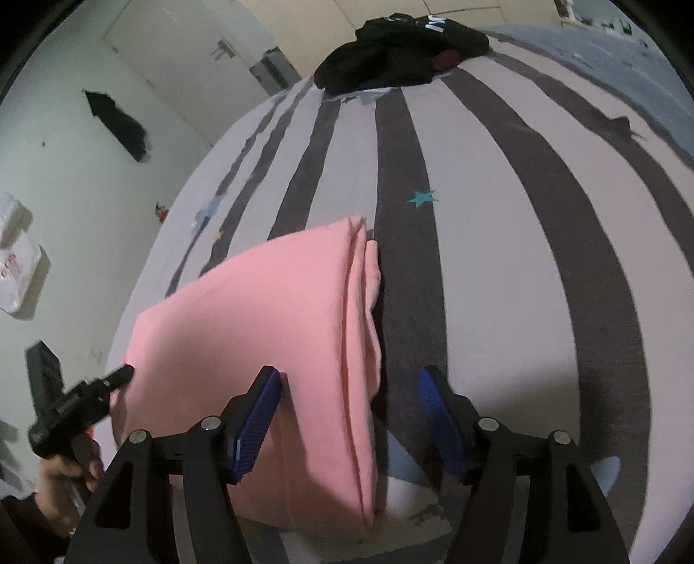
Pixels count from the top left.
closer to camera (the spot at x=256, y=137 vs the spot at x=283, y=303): The spot at x=283, y=303.
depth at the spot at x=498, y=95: 7 inches.
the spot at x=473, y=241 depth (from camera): 5 inches.
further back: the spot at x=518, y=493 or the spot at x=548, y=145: The spot at x=548, y=145.
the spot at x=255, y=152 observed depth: 16 inches.
